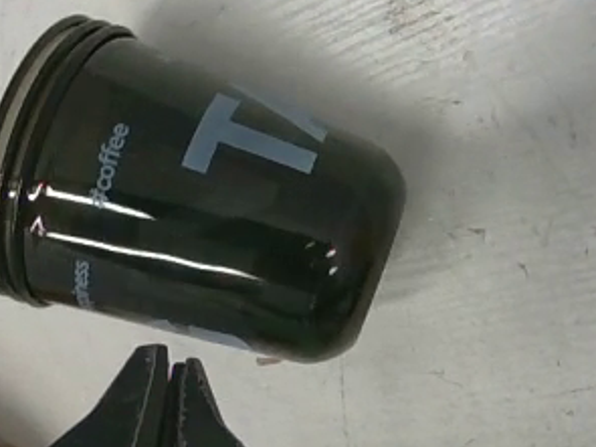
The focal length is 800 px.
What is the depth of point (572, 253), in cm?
23.0
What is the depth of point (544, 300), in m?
0.240
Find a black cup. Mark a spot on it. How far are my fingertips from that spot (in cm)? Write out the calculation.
Where the fingertips would meet: pixel (169, 369), depth: about 14.9 cm
Black cup: pixel (152, 193), depth: about 19.7 cm
Forward = object depth - fingertip depth = 19.7 - 14.9 = 4.8 cm
Right of the fingertips: about -0.6 cm
Down from the fingertips: about -3.8 cm
Total distance = sqrt(forward^2 + right^2 + down^2) = sqrt(4.8^2 + (-0.6)^2 + (-3.8)^2) = 6.2 cm
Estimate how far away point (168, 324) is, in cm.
21.8
